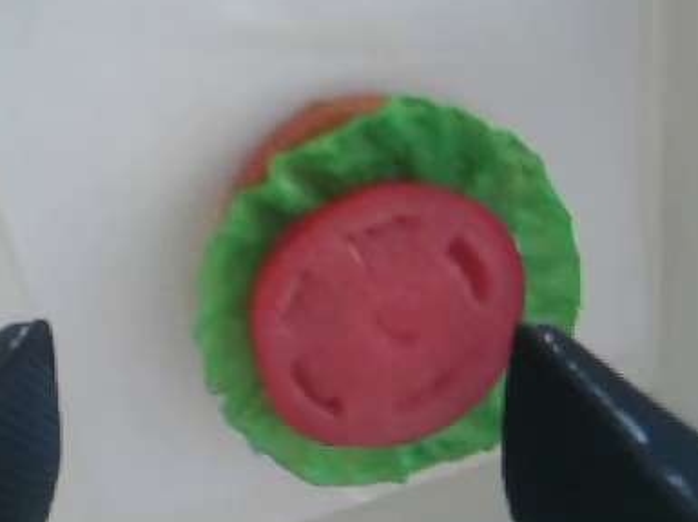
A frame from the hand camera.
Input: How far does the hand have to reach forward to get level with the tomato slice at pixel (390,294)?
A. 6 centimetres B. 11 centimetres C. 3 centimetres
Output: B. 11 centimetres
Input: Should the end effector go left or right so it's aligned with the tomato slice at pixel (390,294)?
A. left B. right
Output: B. right
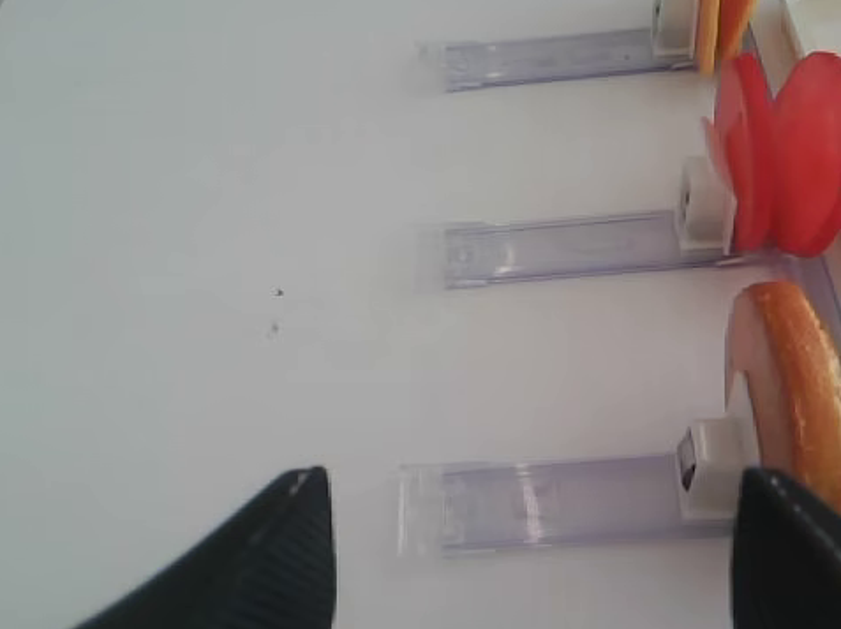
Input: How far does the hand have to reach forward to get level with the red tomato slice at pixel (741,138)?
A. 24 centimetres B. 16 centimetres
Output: A. 24 centimetres
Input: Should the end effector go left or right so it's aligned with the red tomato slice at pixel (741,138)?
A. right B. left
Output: A. right
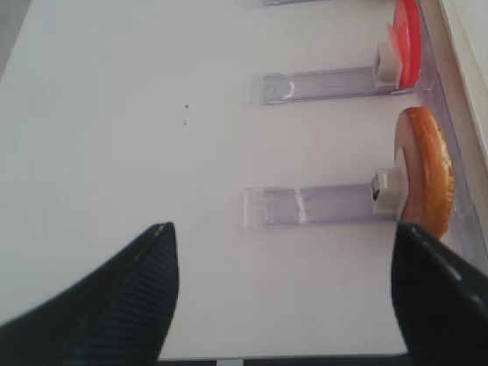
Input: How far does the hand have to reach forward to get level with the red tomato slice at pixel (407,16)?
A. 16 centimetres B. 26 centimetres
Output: B. 26 centimetres
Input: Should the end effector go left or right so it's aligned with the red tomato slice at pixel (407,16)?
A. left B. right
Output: B. right
